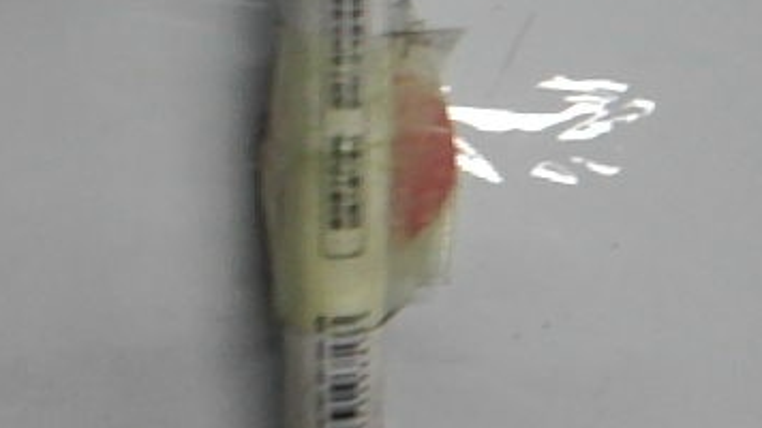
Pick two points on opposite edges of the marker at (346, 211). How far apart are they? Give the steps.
True span ≈ 2.9 cm
Edge pixels: (266, 211), (448, 211)
Apparent span = 448 − 266 = 182 px
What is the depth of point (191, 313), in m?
0.172
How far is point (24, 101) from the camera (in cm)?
16.4
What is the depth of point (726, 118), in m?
0.176
